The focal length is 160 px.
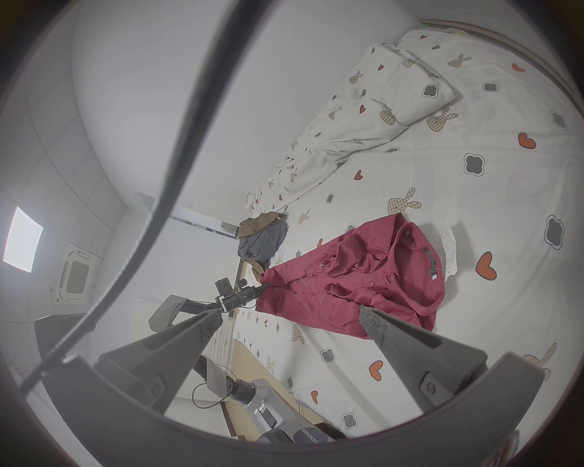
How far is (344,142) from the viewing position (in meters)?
0.496

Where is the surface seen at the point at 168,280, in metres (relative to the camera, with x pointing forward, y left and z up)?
(2.675, 2.527, -0.954)

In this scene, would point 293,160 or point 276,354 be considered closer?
point 276,354

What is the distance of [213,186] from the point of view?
171.0 centimetres

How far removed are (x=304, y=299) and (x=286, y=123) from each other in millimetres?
1093

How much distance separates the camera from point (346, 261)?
0.375 meters

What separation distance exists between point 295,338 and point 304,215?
0.523m

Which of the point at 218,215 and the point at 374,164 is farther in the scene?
the point at 218,215

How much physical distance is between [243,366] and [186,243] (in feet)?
8.961

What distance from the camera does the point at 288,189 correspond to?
952 mm

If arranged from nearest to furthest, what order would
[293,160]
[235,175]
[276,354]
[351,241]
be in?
[351,241] < [276,354] < [293,160] < [235,175]

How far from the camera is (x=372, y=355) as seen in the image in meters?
0.255

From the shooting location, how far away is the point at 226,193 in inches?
71.44

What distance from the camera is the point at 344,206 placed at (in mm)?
507

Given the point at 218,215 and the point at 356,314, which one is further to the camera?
the point at 218,215

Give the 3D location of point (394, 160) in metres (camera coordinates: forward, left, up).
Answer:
(0.358, -0.277, 0.197)

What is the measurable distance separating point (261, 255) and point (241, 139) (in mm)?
935

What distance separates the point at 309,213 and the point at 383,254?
1.452 feet

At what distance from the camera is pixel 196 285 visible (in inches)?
115.74

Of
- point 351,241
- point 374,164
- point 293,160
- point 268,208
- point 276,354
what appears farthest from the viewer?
point 268,208

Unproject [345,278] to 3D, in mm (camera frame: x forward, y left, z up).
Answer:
(400, -143, -119)

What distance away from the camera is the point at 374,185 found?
1.340ft

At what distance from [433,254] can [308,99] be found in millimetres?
1051
